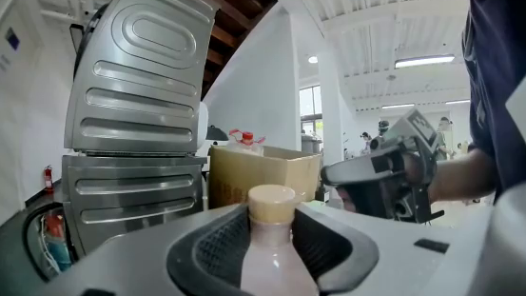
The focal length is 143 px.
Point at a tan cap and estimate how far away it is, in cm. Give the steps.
Location: (272, 202)
Opposite edges: (248, 204), (296, 204)
Apparent span = 296 − 248 = 48 px
Physical span ≈ 3.5 cm
Depth = focal length × physical span ÷ apparent span = 143 × 3.5 ÷ 48 = 10.4 cm
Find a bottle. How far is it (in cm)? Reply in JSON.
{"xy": [274, 266], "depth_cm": 9.3}
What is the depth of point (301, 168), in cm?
69.9
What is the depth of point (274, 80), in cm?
134.7
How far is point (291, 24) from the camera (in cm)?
128.6
